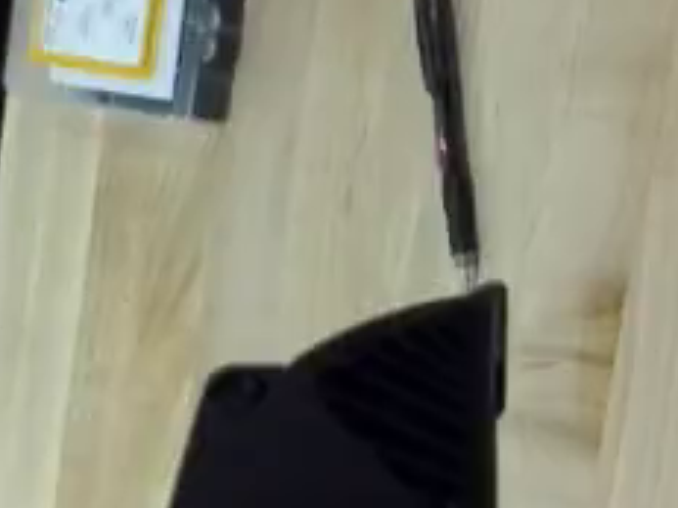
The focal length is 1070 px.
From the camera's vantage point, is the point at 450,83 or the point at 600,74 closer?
the point at 600,74

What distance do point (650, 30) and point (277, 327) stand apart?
0.230 metres

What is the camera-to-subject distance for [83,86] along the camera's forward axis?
22.34 inches

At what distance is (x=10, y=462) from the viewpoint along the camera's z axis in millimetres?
661

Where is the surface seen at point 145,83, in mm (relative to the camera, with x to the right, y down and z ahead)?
(-92, -82, 539)

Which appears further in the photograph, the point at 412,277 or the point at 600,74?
the point at 412,277

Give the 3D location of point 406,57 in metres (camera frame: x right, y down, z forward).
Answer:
(0.031, -0.089, 0.488)

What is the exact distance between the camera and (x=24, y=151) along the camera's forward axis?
653mm

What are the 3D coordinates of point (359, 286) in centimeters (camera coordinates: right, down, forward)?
(1.0, 1.5, 50.2)

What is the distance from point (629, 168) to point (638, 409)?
97 mm

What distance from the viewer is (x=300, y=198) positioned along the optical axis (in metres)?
0.525

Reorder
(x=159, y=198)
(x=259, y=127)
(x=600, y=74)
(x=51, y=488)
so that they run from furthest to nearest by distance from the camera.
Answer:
1. (x=51, y=488)
2. (x=159, y=198)
3. (x=259, y=127)
4. (x=600, y=74)

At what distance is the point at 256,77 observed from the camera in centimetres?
54.3

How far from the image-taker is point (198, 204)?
567 millimetres

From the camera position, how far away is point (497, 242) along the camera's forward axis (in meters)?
0.457

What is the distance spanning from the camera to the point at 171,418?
0.578 metres

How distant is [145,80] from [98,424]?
0.195 metres

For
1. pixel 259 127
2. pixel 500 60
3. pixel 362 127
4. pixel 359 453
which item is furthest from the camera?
pixel 259 127

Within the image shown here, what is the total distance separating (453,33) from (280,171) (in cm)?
11.5

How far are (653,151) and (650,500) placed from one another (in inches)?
5.48

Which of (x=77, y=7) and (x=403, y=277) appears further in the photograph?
(x=77, y=7)

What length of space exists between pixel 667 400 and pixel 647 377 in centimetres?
1.2

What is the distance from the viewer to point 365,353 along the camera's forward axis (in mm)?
154
